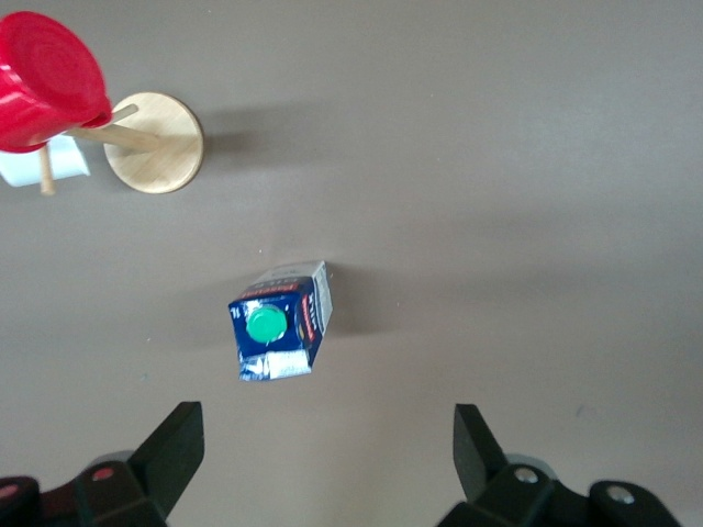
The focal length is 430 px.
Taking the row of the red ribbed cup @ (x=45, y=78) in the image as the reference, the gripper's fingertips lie below it.
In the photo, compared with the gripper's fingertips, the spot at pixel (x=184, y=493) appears lower.
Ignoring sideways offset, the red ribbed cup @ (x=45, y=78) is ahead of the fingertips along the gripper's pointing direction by 10.8 centimetres.
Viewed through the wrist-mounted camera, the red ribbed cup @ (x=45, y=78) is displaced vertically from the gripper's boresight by 16.9 centimetres up.
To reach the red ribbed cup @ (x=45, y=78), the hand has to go left.
